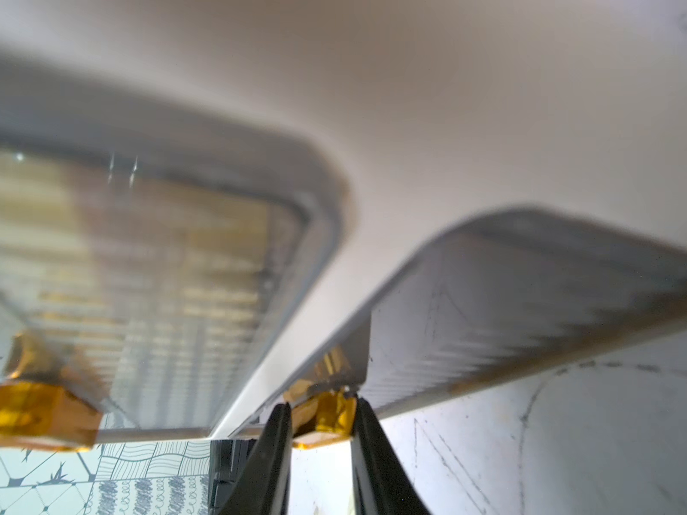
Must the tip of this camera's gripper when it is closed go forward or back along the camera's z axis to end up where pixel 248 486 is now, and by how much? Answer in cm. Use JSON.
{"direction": "back", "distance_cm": 3.4}

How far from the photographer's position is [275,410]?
86 millimetres

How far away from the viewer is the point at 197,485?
0.533 meters

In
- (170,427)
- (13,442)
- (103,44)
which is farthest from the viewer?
(170,427)

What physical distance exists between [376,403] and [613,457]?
0.076 metres

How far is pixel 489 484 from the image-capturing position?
10.7 cm

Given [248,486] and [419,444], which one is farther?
[419,444]

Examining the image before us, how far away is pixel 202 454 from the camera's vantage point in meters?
0.560

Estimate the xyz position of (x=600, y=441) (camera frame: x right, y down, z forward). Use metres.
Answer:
(0.066, 0.044, 0.082)

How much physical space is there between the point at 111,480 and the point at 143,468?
4.9 centimetres

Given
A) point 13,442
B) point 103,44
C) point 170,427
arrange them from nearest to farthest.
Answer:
1. point 103,44
2. point 13,442
3. point 170,427

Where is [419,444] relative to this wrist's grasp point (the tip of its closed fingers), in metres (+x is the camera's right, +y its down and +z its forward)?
(0.043, 0.032, 0.044)

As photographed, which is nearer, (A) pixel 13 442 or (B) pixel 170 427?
(A) pixel 13 442

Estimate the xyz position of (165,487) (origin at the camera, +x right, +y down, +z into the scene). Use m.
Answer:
(-0.329, 0.397, 0.511)

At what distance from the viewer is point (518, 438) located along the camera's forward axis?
10.0cm

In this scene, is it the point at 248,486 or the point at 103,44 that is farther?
the point at 248,486

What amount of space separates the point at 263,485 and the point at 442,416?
3.63 inches

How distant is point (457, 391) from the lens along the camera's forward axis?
12.2 cm

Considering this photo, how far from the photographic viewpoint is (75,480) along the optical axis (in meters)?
0.462

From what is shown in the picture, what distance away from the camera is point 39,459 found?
0.453 metres

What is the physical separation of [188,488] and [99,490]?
0.474ft

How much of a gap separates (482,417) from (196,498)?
64.1cm

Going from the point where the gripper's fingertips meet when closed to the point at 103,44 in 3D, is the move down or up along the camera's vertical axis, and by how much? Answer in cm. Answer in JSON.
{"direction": "up", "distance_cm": 6.4}

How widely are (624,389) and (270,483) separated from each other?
0.088m

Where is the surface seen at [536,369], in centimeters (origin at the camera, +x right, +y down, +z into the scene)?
(6.0, 3.3, 9.7)

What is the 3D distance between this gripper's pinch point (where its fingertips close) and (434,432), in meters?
0.064

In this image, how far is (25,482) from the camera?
1.429ft
